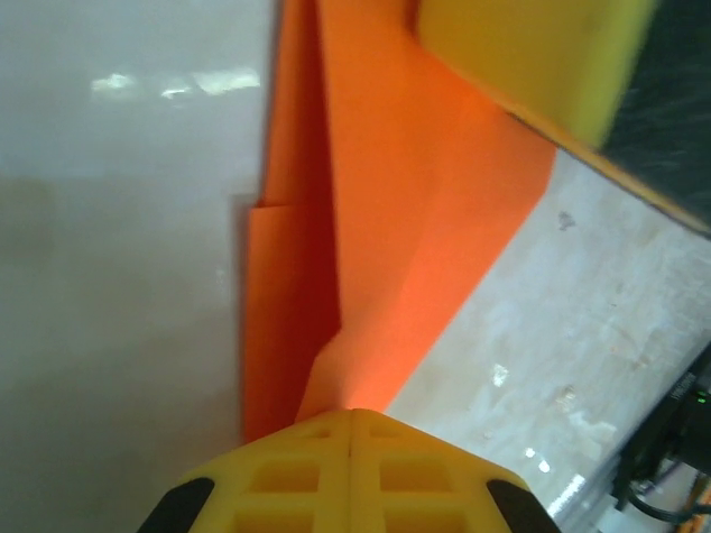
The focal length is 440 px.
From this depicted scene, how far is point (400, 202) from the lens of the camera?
0.093 m

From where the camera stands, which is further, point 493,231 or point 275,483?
point 493,231

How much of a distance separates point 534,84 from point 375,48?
1.23 inches

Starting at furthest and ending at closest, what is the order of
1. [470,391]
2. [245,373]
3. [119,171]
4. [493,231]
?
[470,391] → [493,231] → [245,373] → [119,171]

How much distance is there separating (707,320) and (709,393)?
0.059 metres

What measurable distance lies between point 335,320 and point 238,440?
0.101 ft

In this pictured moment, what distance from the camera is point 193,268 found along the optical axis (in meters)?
0.070

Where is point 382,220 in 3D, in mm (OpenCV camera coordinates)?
(6, -9, 91)

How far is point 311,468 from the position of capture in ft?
0.228

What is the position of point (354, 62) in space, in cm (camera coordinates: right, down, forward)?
(0.0, -3.5, 7.5)

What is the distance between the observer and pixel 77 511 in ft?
0.229

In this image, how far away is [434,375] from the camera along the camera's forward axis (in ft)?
0.415

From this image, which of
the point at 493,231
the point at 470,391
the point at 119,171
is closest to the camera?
the point at 119,171

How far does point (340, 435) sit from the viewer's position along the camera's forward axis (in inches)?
3.01

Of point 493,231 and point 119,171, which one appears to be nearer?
point 119,171

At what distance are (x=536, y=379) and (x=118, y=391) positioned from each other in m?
0.155

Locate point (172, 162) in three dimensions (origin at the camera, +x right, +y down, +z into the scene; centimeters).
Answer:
(-2.7, -1.5, 6.3)

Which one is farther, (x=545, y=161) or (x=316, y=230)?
(x=545, y=161)

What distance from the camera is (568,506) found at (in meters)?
0.272

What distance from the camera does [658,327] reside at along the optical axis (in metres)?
0.274

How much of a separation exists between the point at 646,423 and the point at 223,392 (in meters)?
0.372

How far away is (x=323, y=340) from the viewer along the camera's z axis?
93 mm

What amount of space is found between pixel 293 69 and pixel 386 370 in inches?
2.77
